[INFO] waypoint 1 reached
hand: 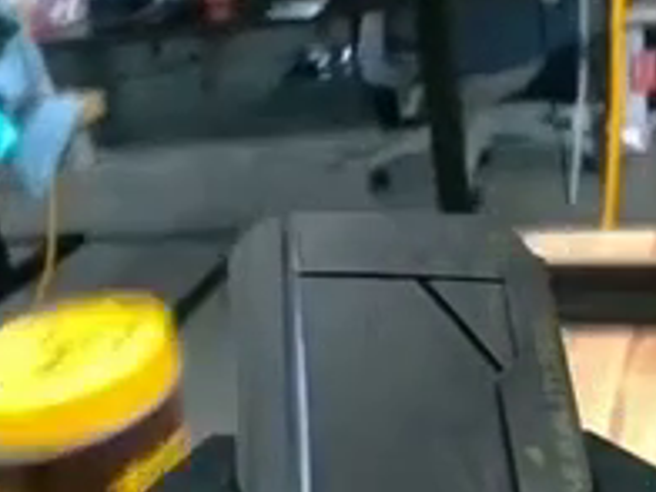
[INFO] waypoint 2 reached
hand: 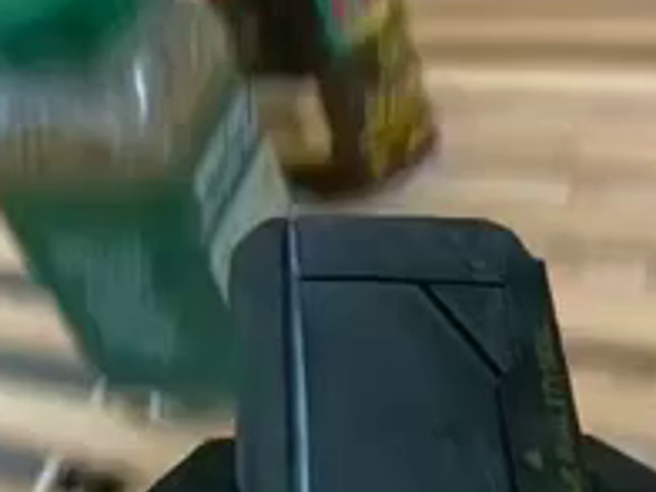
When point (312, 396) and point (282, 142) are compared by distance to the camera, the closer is point (312, 396).
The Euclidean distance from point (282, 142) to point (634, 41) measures 4.2 inches.
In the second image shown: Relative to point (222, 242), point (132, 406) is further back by 1.4 inches.
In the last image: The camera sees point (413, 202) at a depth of 10.9 inches.
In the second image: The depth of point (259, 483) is 3.5 inches.
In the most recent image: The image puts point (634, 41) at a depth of 12.0 inches.
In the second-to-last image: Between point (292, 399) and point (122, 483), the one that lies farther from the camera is point (122, 483).
